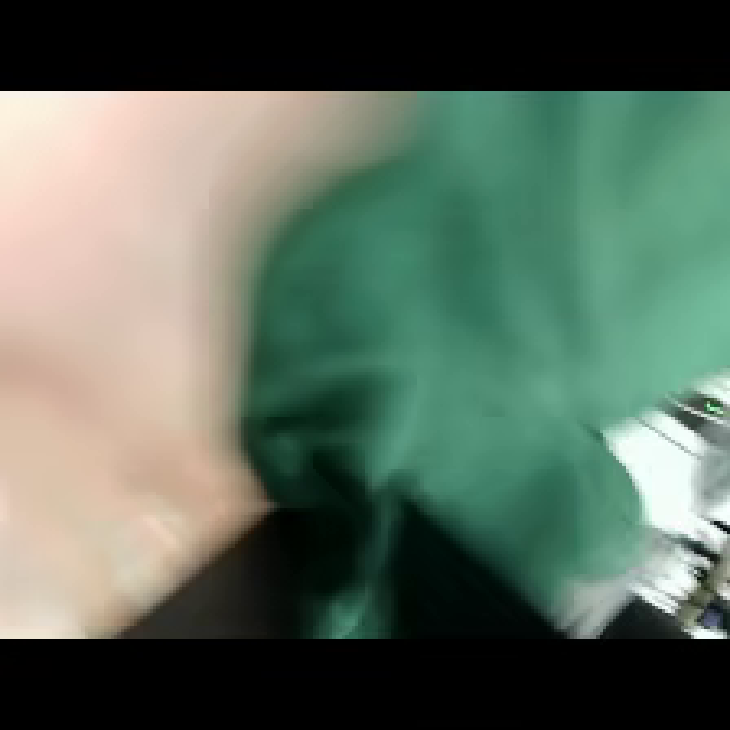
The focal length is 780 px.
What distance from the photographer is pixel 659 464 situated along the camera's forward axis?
647 millimetres

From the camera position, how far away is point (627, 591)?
66.8cm

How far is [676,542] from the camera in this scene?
81.3 cm

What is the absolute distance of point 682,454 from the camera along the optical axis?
2.242 feet

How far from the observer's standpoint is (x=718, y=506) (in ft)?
2.840

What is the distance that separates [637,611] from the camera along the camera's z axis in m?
0.655
